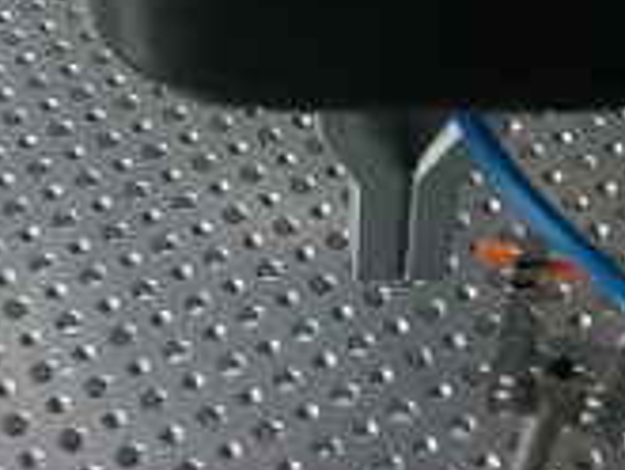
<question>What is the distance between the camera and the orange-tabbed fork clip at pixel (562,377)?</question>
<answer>25.8 centimetres</answer>
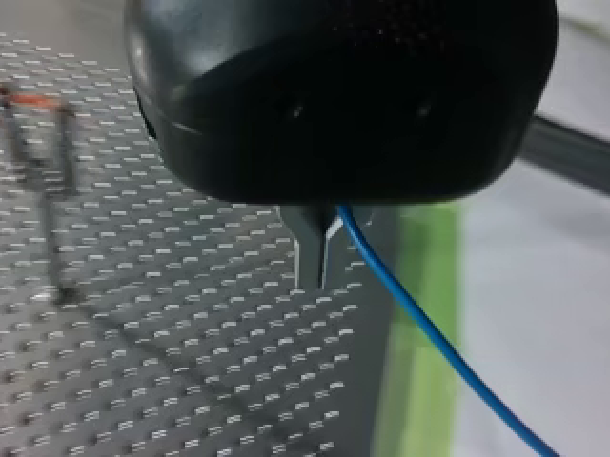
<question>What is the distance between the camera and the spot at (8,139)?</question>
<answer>25.9 centimetres</answer>
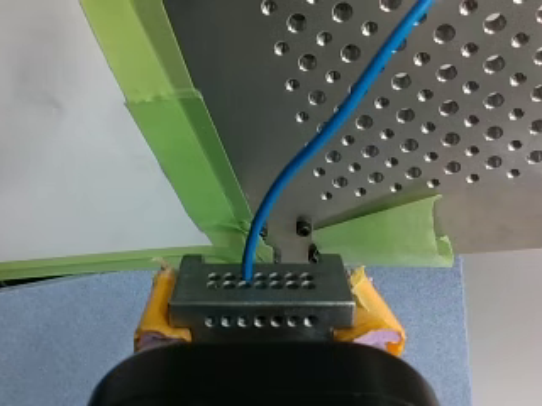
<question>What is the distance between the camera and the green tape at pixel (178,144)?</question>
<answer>29.3 centimetres</answer>
